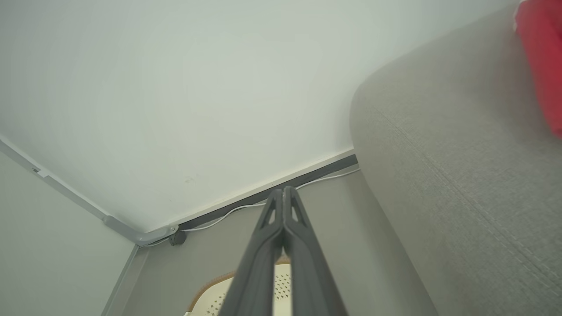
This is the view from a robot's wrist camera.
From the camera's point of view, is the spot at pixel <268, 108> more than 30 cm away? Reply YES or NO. YES.
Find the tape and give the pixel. I can't see the tape here.
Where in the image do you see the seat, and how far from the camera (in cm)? <461, 166>, 20.6 cm
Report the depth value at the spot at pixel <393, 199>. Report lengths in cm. Around 33.4 cm.
